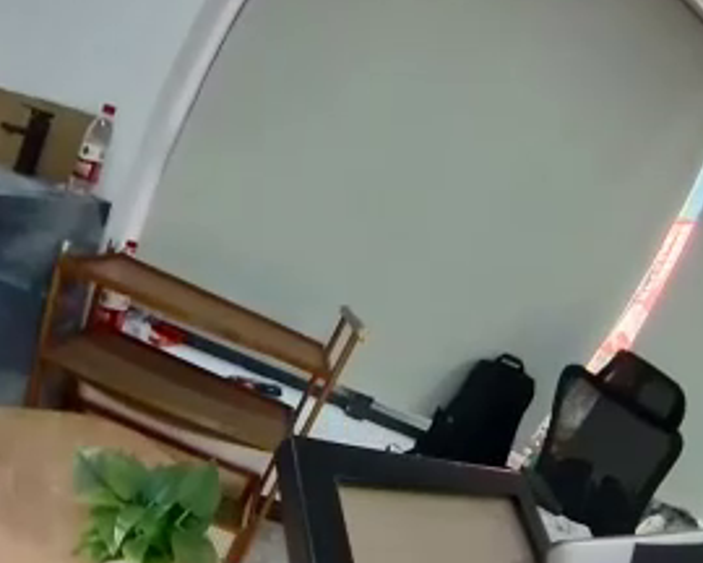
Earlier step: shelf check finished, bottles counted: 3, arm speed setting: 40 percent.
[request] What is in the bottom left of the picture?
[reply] It is a plant with broad green leaves.
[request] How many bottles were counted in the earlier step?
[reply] The earlier step counted 3 bottles.
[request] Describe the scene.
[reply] This is a tilted view of a room with a wooden shelf rack, a green plant and a dark-framed object in the foreground. A black backpack and a black mesh chair are on the right, in front of a large grey-green blind or panel. A plastic bottle with a red cap stands at the upper left.
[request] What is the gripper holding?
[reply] Nothing that can be seen.
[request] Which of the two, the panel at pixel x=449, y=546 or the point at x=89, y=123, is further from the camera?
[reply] The point at x=89, y=123
